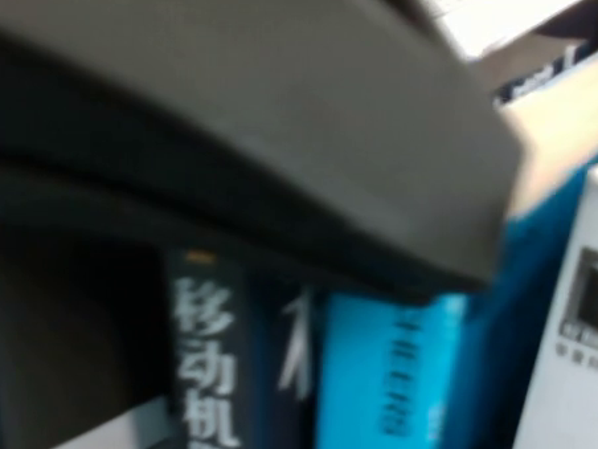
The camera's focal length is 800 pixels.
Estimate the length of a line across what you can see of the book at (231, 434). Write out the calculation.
Physical size ~ 1.9 cm
Opposite edges: (184, 437), (311, 429)
Size in pixels = sqrt((311 - 184)**2 + (437 - 429)**2) = 127 px
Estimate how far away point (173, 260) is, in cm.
10.4
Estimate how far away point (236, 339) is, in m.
0.104
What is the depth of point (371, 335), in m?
0.103
